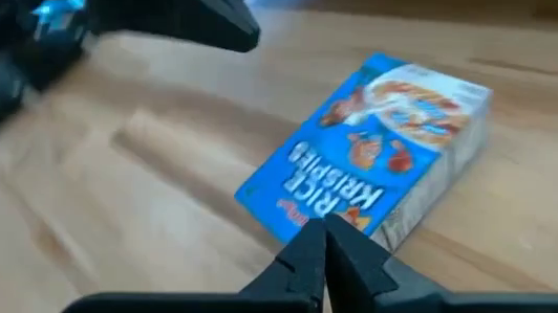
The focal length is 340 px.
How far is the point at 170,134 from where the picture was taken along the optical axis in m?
0.31

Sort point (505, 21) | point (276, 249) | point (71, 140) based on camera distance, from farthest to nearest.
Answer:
1. point (71, 140)
2. point (505, 21)
3. point (276, 249)

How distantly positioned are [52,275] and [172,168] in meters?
0.12

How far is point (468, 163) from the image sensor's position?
18.3cm

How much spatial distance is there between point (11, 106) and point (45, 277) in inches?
12.06

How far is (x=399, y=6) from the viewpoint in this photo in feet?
0.94

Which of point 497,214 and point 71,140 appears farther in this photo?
point 71,140

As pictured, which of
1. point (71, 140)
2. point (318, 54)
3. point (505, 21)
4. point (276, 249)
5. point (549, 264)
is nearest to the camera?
point (549, 264)

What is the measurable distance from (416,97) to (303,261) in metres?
0.13

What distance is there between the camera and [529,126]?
184 millimetres

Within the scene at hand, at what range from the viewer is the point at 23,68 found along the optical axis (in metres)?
0.46

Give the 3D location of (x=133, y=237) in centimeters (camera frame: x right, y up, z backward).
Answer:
(-10.8, -6.0, -25.3)

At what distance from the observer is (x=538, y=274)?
144mm

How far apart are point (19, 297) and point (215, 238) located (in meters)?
0.17

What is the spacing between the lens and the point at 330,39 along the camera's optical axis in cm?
29.8

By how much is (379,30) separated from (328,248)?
0.796ft

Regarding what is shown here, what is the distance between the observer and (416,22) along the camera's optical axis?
0.27m

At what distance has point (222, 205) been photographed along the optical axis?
0.24 metres

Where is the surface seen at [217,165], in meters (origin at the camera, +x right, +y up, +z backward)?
(-0.047, -0.007, -0.262)

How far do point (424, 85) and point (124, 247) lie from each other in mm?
229

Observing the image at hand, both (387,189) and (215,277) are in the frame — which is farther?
(215,277)

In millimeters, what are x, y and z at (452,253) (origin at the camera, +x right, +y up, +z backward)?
(86, -48, -162)

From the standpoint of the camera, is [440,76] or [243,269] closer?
[440,76]
